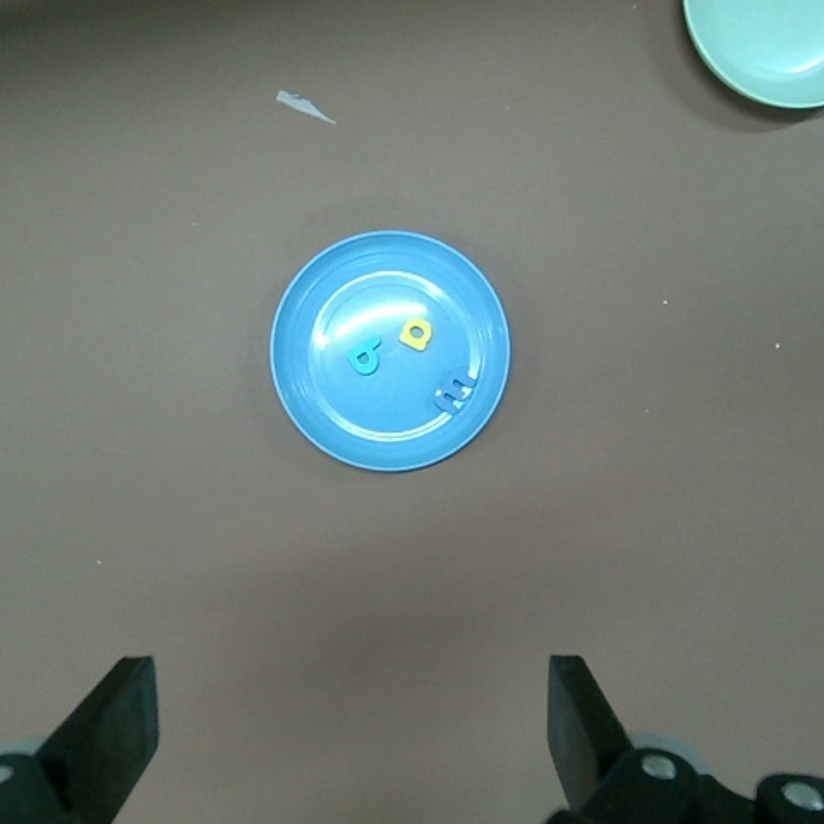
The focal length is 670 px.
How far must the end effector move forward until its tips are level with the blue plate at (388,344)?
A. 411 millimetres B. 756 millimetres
A
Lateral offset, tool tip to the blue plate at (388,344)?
3 millimetres to the right
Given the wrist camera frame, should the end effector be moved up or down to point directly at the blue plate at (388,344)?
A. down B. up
B
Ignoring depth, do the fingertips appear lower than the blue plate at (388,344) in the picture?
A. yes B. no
A
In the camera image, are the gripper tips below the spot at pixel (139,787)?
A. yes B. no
B
